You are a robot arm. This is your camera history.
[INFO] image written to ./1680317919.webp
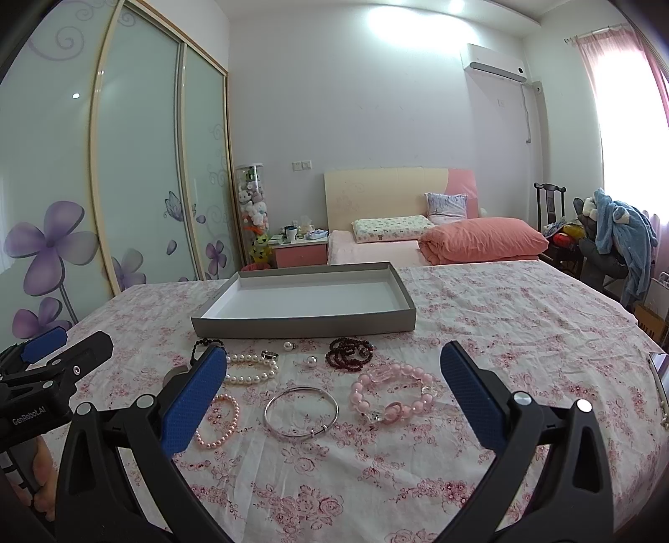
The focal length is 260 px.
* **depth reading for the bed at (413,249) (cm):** 170.7
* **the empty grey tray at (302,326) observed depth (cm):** 33.2
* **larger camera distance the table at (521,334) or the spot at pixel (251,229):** spot at pixel (251,229)
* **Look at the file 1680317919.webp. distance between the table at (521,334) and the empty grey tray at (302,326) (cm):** 30.9
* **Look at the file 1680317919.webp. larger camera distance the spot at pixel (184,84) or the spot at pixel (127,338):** spot at pixel (184,84)
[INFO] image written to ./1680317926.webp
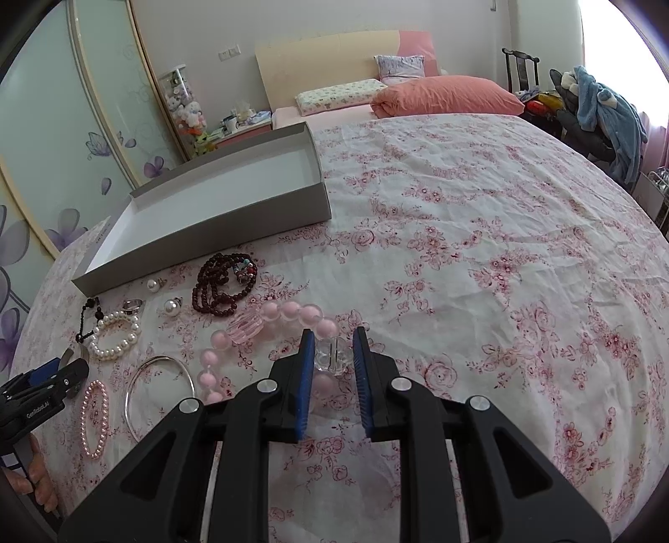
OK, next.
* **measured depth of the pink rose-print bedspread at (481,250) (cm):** 15.6
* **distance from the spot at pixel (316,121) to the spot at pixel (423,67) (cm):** 118.5
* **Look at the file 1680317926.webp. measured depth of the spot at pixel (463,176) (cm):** 22.0
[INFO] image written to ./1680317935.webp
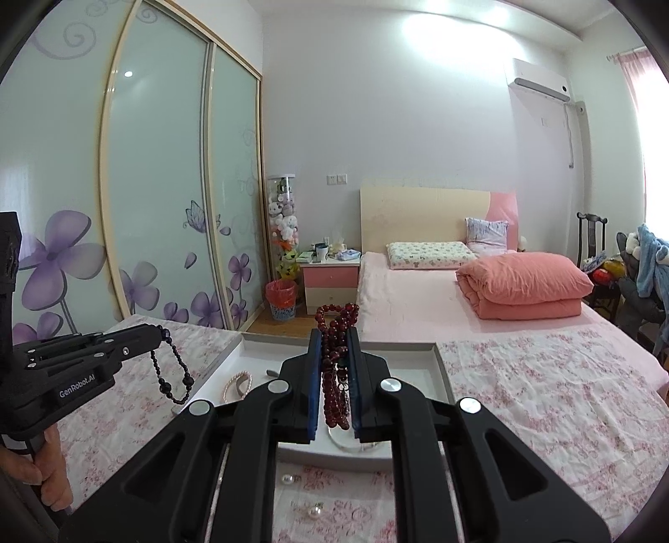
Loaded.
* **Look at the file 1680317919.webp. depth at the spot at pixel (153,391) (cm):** 23.4
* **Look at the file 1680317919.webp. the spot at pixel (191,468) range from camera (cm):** 14.8
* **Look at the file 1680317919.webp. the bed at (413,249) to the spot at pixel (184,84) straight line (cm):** 202.0
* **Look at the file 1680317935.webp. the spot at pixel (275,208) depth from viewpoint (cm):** 208.0
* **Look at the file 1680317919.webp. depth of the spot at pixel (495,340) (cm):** 28.3
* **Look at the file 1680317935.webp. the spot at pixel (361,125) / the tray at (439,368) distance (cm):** 217.5
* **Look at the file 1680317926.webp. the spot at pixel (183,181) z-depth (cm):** 33.5
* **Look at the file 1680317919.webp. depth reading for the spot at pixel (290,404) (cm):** 23.1
